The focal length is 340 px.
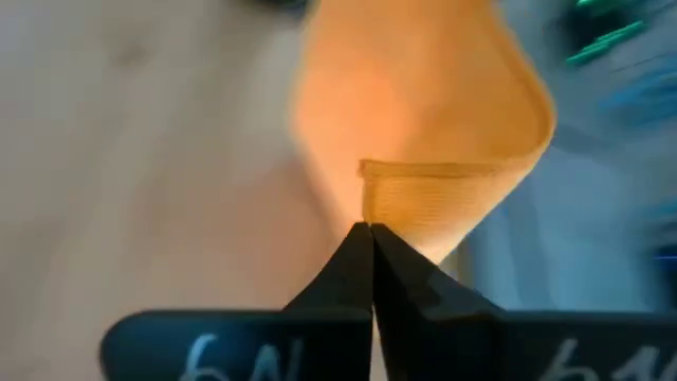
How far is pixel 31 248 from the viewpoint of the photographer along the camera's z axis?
1.022 ft

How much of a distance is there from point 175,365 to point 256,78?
503 millimetres

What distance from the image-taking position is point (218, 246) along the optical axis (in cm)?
38.6

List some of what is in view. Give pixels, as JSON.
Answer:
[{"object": "towel", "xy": [418, 206]}]

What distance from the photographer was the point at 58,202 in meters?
0.334

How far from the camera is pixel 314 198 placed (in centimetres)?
46.5

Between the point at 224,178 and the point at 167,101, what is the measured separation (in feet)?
0.396

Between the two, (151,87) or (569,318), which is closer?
(569,318)

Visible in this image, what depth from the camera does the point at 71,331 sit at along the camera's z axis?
0.302 m

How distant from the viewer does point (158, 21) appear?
18.08 inches

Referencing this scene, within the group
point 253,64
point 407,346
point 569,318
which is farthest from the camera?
point 253,64

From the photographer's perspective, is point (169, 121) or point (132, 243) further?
point (169, 121)

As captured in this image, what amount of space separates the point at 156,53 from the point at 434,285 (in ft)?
1.617

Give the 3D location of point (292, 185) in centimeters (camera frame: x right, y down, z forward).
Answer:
(-6.0, -0.9, 45.7)

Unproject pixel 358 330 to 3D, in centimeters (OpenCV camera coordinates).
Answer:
(0.2, 1.4, 3.5)

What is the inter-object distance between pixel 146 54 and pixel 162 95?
63 mm

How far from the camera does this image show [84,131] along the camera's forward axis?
368 millimetres

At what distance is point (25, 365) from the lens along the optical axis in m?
0.283
